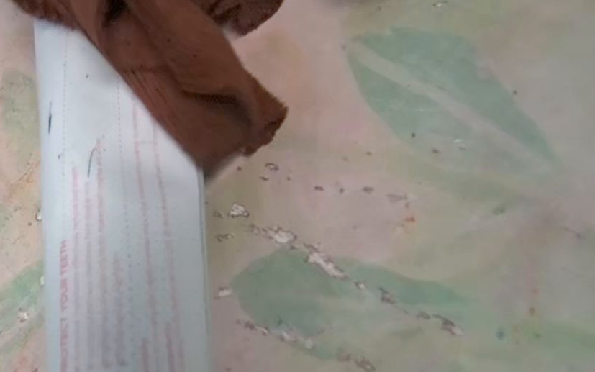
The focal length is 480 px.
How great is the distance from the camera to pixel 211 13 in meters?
0.12

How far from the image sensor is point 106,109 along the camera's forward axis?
0.10 meters

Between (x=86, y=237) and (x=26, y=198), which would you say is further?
(x=26, y=198)

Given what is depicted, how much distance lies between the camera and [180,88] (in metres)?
0.10

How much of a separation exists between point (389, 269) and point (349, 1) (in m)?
0.07

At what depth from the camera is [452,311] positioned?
0.375ft

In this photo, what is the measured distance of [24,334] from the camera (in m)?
0.12

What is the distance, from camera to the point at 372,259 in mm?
119

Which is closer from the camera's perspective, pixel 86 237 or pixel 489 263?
pixel 86 237

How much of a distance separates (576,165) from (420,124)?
29mm

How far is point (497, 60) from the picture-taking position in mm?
131

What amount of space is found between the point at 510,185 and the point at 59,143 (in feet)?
0.32

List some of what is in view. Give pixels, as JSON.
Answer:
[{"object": "squashy toothpaste tube", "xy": [125, 284]}]

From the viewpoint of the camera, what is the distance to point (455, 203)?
0.12m

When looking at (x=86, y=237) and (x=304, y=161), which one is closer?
(x=86, y=237)

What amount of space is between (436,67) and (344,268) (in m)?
0.05

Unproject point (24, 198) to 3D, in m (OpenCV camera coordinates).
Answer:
(-0.083, 0.004, 0.134)

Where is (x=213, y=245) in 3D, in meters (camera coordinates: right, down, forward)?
(-0.022, 0.014, 0.123)
